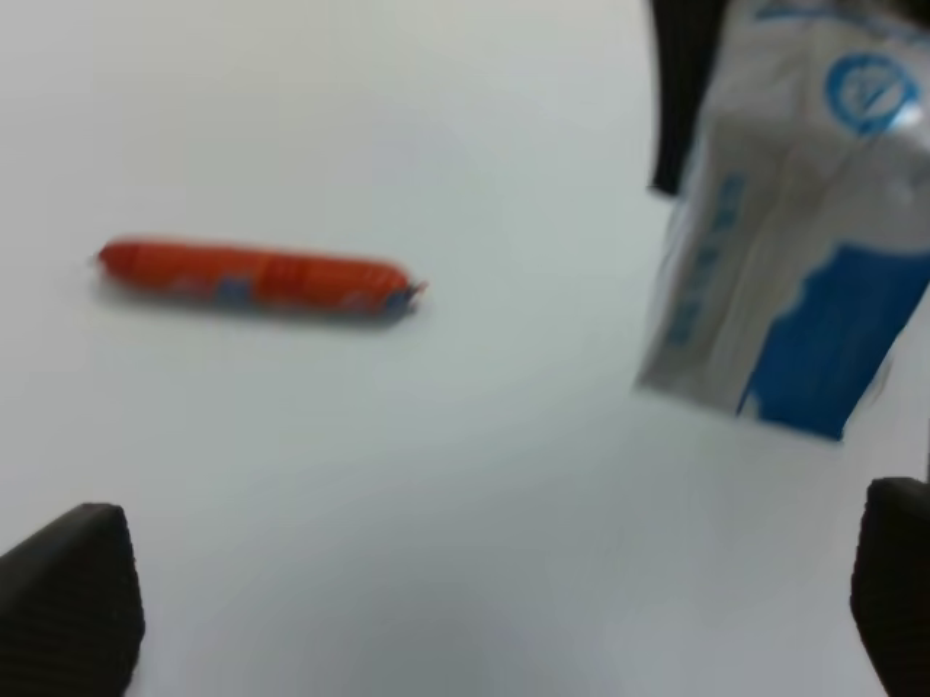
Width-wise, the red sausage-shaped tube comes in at three centimetres.
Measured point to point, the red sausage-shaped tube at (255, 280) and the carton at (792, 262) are thirty-three centimetres apart.
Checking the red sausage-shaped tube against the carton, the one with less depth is the carton.
